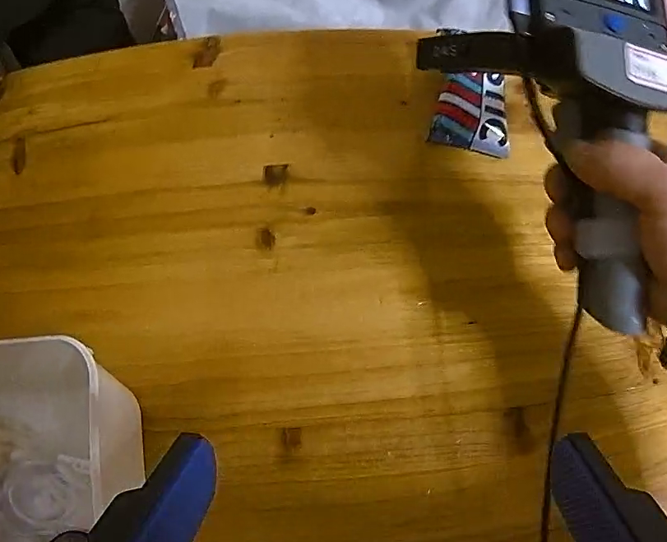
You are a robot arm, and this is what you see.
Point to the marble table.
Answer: not in the image
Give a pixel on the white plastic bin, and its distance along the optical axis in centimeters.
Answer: 97,382, 19.7 cm
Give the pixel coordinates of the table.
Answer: 294,291
